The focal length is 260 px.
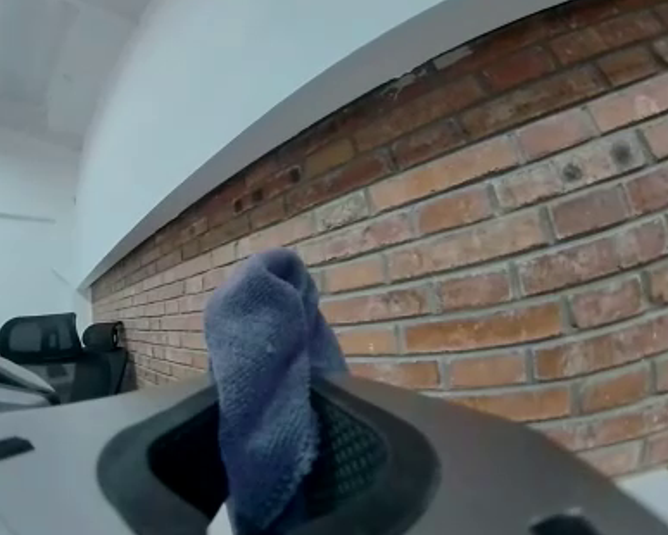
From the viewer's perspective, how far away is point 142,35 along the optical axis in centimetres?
87.8

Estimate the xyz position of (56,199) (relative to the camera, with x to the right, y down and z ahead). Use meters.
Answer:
(-2.724, -0.628, 1.628)

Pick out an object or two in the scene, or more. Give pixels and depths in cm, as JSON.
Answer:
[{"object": "twisted wad", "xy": [263, 375], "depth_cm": 8.1}]

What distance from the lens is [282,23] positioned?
35.7 centimetres

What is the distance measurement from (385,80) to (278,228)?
14.17 inches

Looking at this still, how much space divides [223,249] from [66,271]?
243.7 centimetres

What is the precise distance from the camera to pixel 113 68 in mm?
1262

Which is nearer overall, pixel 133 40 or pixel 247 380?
pixel 247 380

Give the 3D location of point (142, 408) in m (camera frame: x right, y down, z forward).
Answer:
(-0.052, 0.042, 0.058)

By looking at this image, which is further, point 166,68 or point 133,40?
point 133,40

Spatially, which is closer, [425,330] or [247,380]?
[247,380]

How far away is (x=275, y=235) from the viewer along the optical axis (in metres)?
0.565

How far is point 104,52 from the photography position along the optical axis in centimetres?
110.3

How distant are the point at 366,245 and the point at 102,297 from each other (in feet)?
6.771

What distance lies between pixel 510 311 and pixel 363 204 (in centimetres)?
28.2

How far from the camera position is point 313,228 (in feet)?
1.685

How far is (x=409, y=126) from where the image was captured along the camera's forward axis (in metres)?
0.408

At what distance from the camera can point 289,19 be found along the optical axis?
34.8cm
